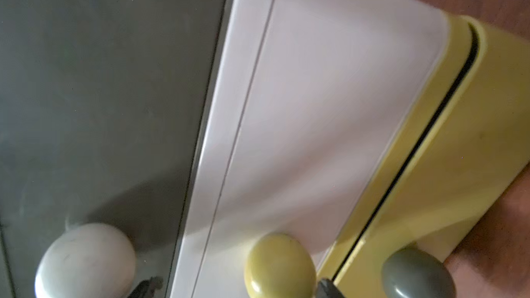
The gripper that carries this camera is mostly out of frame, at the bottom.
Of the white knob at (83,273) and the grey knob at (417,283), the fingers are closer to the white knob.
